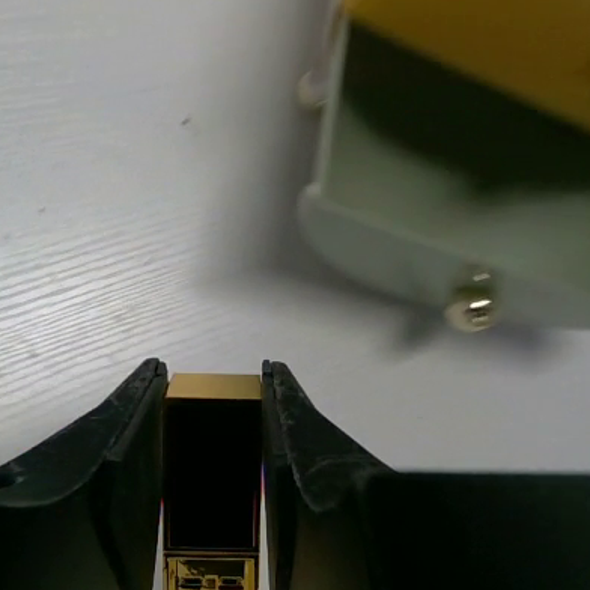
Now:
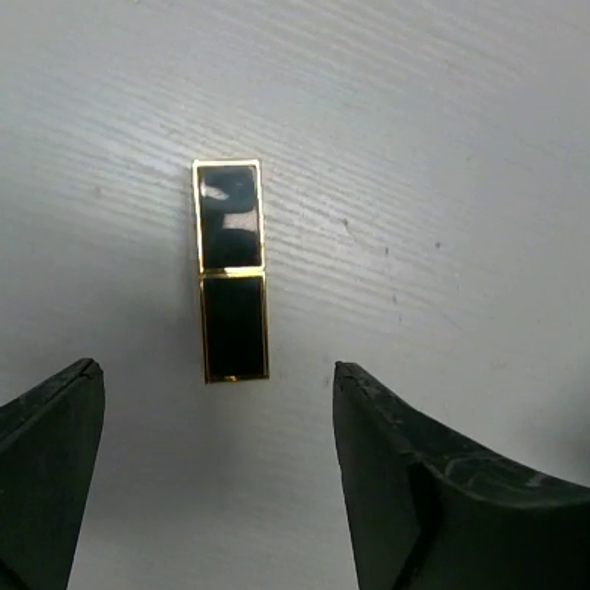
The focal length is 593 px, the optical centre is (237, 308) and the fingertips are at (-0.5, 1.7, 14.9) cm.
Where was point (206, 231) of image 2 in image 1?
out of view
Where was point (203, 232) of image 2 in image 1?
out of view
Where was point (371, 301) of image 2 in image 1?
[22, 279]
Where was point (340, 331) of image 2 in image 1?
[18, 314]
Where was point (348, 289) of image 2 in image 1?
out of view
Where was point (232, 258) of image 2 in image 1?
out of view
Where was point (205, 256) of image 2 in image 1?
out of view
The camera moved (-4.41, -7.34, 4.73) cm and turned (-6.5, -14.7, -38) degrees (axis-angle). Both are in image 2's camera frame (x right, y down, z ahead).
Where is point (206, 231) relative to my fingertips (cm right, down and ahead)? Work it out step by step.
Match in image 1: out of view, so can't triangulate
Depth by eye ≈ 19.6 cm
Right of the camera = (x − centre x) × depth ÷ focal length = (206 − 237) × 19.6 ÷ 593 = -1.0 cm
Down from the camera = (y − centre y) × depth ÷ focal length = (231 − 308) × 19.6 ÷ 593 = -2.5 cm
Offset = (right, down, depth) − fingertips = (-1.0, -2.5, 19.6) − (-0.5, 1.7, 14.9) = (-0.5, -4.2, 4.7) cm
If I closed now, would that point be between the fingertips? no
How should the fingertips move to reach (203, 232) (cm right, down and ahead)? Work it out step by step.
Match in image 1: out of view, so can't triangulate
Depth by eye ≈ 19.6 cm
Right of the camera = (x − centre x) × depth ÷ focal length = (203 − 237) × 19.6 ÷ 593 = -1.1 cm
Down from the camera = (y − centre y) × depth ÷ focal length = (232 − 308) × 19.6 ÷ 593 = -2.5 cm
Offset = (right, down, depth) − fingertips = (-1.1, -2.5, 19.6) − (-0.5, 1.7, 14.9) = (-0.6, -4.2, 4.7) cm
If I closed now, would that point be between the fingertips? no
